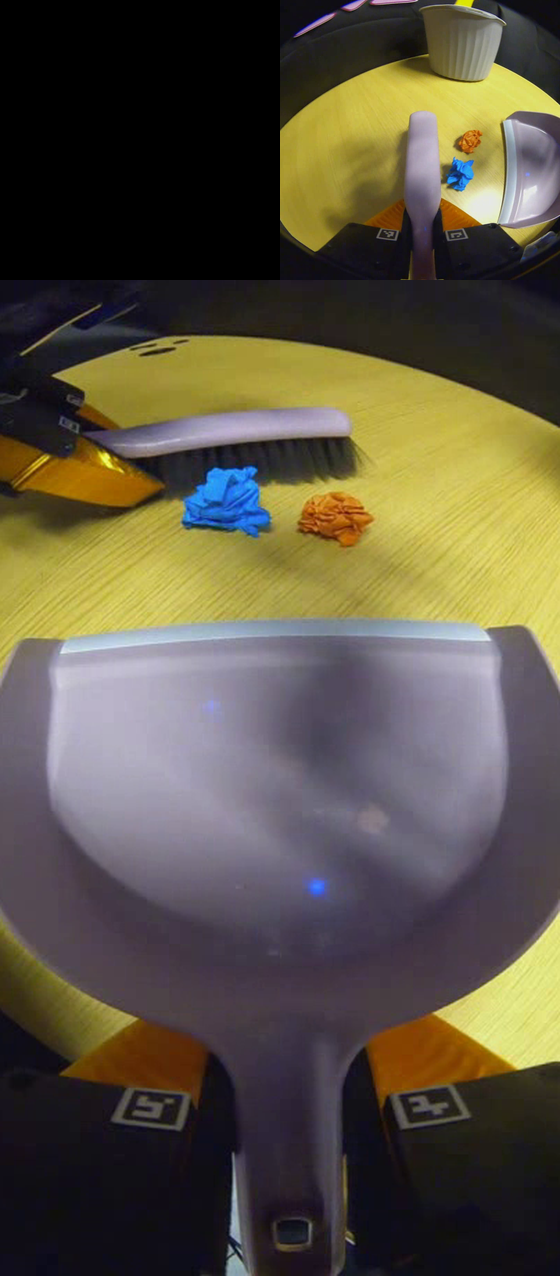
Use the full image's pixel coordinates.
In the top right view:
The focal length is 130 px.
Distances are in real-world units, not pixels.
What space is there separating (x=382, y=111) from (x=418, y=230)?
0.203 meters

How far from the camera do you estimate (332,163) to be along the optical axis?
164mm

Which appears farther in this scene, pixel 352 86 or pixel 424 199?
pixel 352 86

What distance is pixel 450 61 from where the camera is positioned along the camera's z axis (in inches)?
8.55

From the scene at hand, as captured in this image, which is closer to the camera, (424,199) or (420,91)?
(424,199)

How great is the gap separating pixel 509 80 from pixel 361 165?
0.455m

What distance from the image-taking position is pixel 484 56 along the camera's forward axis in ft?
0.598

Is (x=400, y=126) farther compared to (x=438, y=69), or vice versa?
(x=438, y=69)

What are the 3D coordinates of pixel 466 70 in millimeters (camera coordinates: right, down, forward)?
(105, -179, 226)

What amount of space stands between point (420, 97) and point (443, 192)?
0.187 m

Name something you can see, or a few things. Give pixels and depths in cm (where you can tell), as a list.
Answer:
- blue paper ball (460, 174)
- orange paper ball (470, 140): 16.6 cm
- small broom (422, 155)
- white ribbed bin (461, 43)

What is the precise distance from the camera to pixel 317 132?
0.195m

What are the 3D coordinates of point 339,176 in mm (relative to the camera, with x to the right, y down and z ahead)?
(-123, 62, 153)

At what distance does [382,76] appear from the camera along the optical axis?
0.274m

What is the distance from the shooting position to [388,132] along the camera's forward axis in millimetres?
187

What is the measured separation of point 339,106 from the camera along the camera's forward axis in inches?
8.80

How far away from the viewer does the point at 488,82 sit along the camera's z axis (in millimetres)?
255

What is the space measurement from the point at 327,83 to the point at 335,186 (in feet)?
1.062
